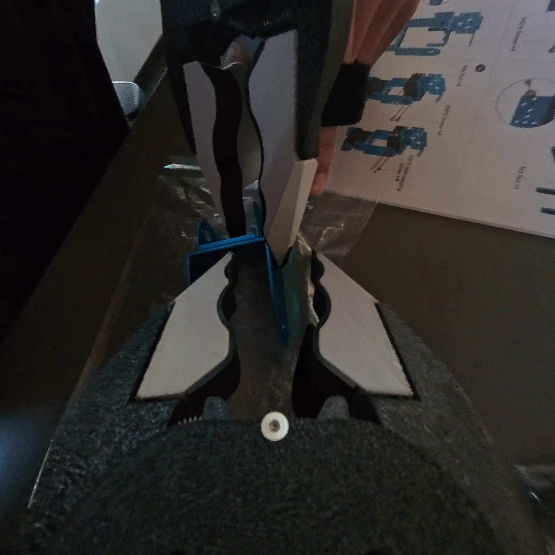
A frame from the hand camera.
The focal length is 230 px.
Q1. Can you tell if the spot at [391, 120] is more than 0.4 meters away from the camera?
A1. Nope

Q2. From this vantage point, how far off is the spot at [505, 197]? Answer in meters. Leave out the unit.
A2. 0.136

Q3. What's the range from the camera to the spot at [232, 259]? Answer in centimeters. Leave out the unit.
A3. 12.3

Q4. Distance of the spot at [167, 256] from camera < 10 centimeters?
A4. Nope

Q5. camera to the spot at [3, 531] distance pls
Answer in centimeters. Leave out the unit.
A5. 18.2

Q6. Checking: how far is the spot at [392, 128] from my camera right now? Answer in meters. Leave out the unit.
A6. 0.159

